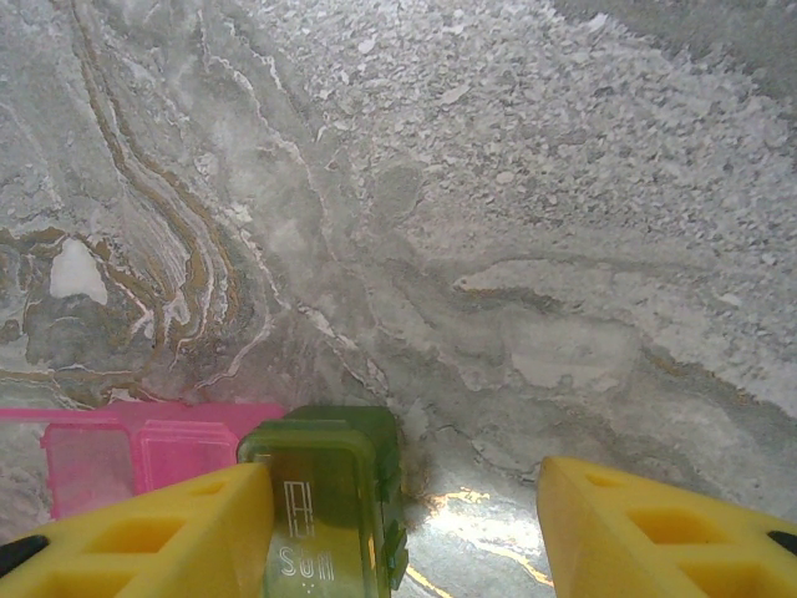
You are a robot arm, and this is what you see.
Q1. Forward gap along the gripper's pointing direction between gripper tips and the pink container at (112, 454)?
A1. Along the tool axis, the pink container at (112, 454) sits beyond the tool tip by 17 millimetres.

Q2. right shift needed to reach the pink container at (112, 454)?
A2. No

